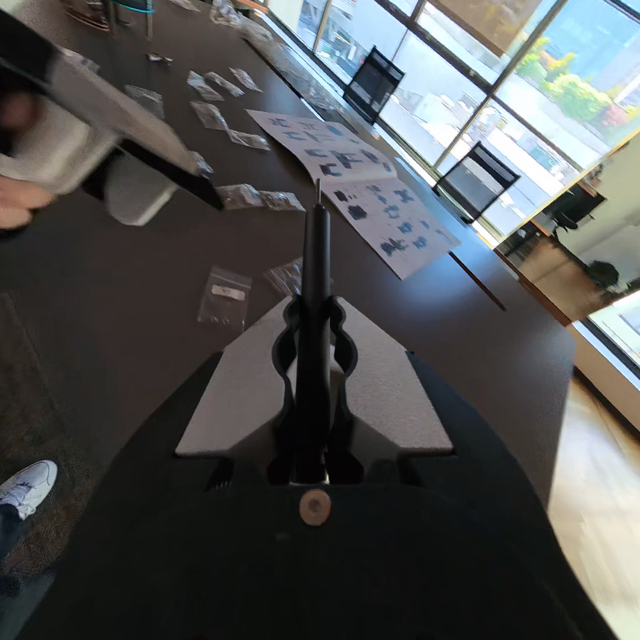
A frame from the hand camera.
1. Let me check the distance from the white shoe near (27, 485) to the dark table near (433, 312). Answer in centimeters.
I get 116 cm.
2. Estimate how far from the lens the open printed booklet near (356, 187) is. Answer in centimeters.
Maybe 50 cm.
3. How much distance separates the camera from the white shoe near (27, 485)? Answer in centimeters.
About 76 cm from the camera.
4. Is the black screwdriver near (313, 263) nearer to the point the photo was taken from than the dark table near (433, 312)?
yes
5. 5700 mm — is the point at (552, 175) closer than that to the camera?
yes
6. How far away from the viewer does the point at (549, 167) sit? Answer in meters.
2.64 m.
